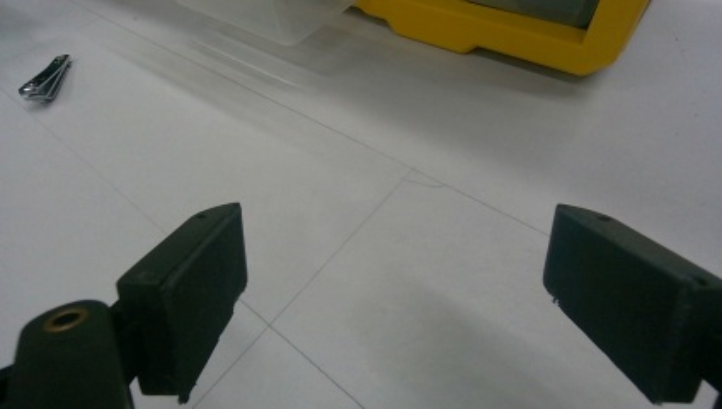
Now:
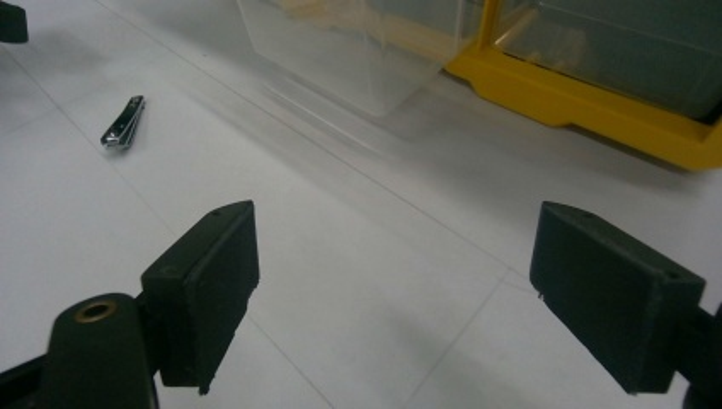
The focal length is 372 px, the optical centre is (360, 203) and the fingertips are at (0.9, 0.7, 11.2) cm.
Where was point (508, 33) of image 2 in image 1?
out of view
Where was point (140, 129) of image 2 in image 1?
[65, 84]
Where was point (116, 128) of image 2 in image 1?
[36, 80]
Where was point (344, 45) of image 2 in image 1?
out of view
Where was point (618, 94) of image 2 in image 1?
[515, 13]
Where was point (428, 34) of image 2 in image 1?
out of view
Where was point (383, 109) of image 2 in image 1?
[292, 37]
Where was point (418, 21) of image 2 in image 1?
out of view
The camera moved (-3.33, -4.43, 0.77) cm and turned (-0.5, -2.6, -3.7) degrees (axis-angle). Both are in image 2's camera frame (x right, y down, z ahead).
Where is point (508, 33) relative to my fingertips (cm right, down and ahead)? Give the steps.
Same point in image 1: out of view, so can't triangulate
Depth ~ 21.7 cm
Right of the camera ~ 8.7 cm
Down from the camera ~ -10.1 cm
From the fingertips = (right, down, depth) - fingertips = (8.7, -10.1, 21.7) - (0.9, 0.7, 11.2) = (7.8, -10.8, 10.5) cm
Between the fingers? no
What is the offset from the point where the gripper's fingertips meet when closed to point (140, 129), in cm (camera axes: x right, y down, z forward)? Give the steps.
Same point in image 1: (65, 84)
Lens distortion: small
With the camera's turn undone = (65, 84) rotated by (0.5, 2.6, 3.7) degrees = (99, 67)
Parallax in y = 67 - 129 = -62 px
Pixels from centre = 67 - 203 = -136 px
Depth = (focal length * move down - pixels from centre * move ahead) / parallax = (372 * (-4.43) - (-136) * 0.77) / (-62) = (-1647.96 - (-104.72)) / (-62) = -1543.24 / (-62) = 24.9 cm
Right of the camera = (x - centre x) * depth / focal length = (140 - 360) * 24.9 / 372 = -14.7 cm
Down from the camera = (y - centre y) * depth / focal length = (129 - 203) * 24.9 / 372 = -5.0 cm
From the fingertips = (right, down, depth) - fingertips = (-14.7, -5.0, 24.9) - (0.9, 0.7, 11.2) = (-15.6, -5.7, 13.7) cm
Between the fingers? no
